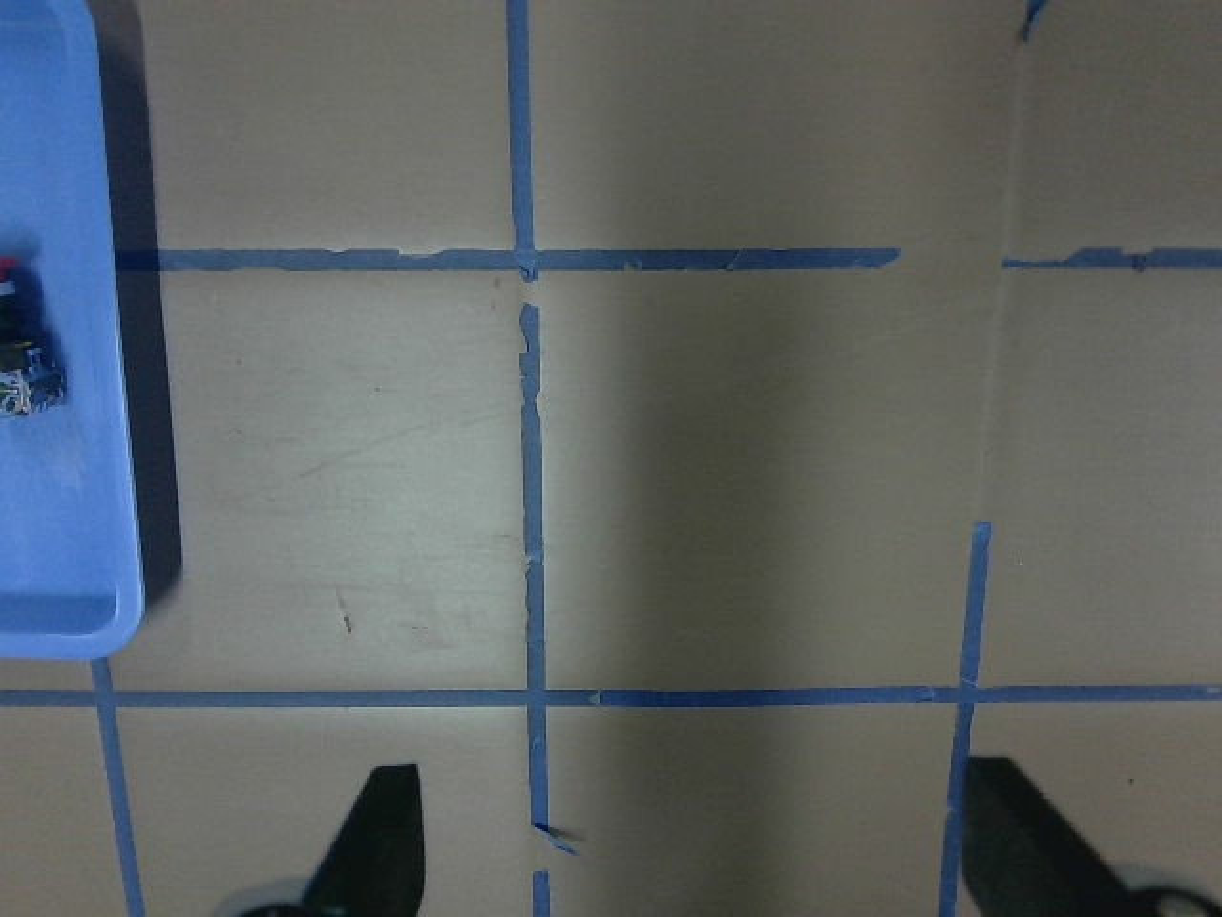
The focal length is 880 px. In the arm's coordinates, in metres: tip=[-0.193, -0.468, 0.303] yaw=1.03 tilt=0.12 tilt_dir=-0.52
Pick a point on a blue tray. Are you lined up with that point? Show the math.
Blue tray: at (69, 535)
Where the gripper would land: (638, 438)
Gap right in the picture ≈ -0.301 m
Gap up in the picture ≈ -0.049 m
Picture right, in the arm's axes = (cos(yaw), sin(yaw)) = (cos(1.03), sin(1.03)) = (0.515, 0.857)
Picture up, in the arm's axes = (-sin(yaw), cos(yaw)) = (-0.857, 0.515)
Move = gap right × picture right + gap up × picture up = -0.301 × (0.515, 0.857) + (-0.049) × (-0.857, 0.515) = (-0.113, -0.283) m
Goal = tip + move = (-0.193, -0.468) + (-0.113, -0.283) = (-0.306, -0.751) m
Length of the move = √((-0.113)² + (-0.283)²) = 0.305 m
Lined up (within 0.02 m)? 0.305 ≥ 0.02, so no
